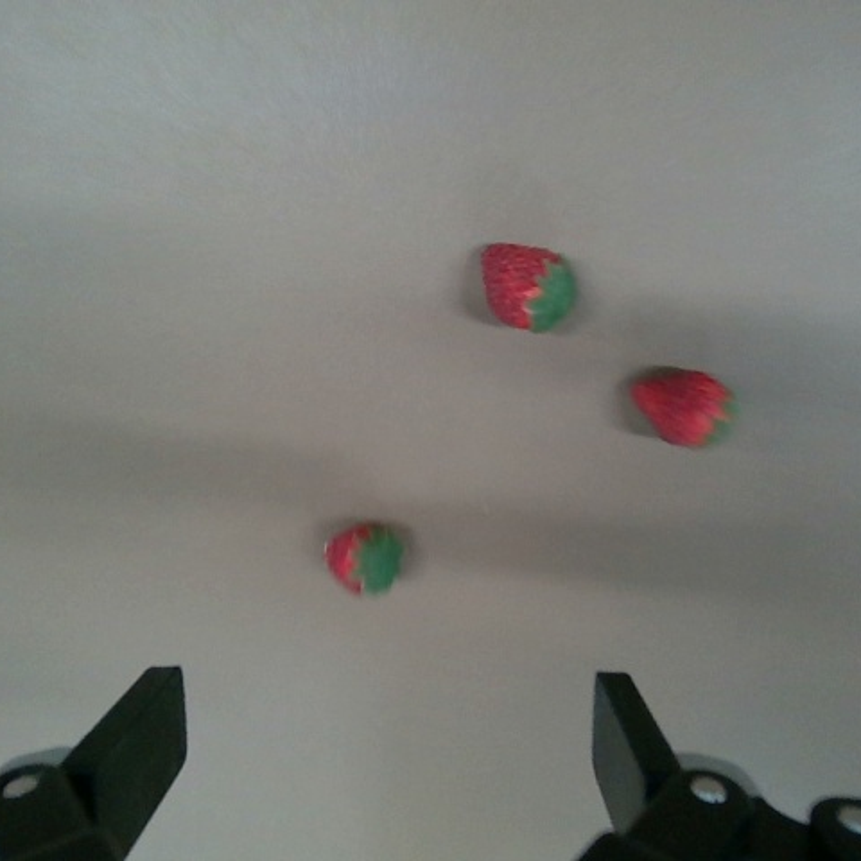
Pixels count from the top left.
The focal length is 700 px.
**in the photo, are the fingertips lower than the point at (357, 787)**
no

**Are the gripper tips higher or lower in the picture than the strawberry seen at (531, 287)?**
lower

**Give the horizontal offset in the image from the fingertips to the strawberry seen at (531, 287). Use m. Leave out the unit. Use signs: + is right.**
0.044

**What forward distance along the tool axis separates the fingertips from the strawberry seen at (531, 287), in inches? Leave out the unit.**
3.9

